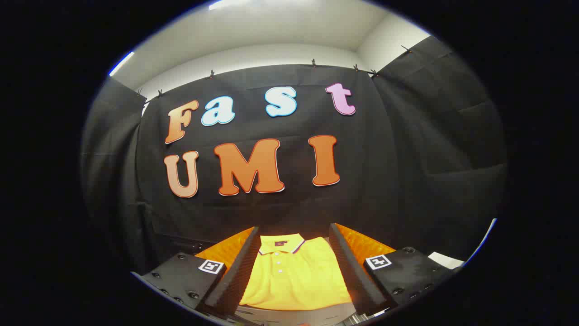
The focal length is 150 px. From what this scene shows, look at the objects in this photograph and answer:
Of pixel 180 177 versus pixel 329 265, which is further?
pixel 180 177

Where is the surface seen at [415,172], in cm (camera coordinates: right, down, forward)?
(82.5, 3.0, 75.3)

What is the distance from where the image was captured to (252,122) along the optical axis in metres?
0.86

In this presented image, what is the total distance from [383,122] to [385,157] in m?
0.31

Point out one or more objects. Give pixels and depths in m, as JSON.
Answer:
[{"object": "folded yellow polo shirt", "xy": [296, 276], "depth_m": 0.244}]

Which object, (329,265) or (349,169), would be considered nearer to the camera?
(329,265)

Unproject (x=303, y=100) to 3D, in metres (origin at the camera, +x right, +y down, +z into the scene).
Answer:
(0.072, -0.524, 0.898)

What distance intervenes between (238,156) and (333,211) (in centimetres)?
67.4

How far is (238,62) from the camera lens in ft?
3.23

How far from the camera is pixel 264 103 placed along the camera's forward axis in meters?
0.88

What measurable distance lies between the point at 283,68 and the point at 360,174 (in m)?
1.09

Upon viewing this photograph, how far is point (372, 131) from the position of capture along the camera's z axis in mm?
896

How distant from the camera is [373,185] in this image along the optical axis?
2.813ft

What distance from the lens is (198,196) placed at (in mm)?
785

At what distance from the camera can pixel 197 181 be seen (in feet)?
2.58

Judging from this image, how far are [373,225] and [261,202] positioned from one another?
2.484 ft

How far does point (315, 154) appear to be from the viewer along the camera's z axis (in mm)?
861
